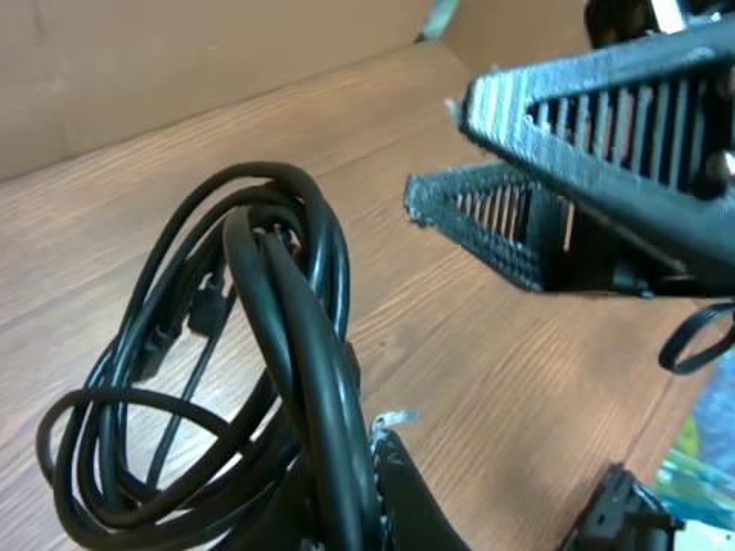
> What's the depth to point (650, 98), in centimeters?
Roughly 12.4 cm from the viewpoint.
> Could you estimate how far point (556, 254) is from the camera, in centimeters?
Maybe 22.6 cm.
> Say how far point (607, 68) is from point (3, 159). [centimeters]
roughly 64.5 cm
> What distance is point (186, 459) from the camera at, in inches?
Estimated at 19.8 in.
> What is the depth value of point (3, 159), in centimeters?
About 55.5 cm from the camera.
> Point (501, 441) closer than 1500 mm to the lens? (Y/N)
Y.
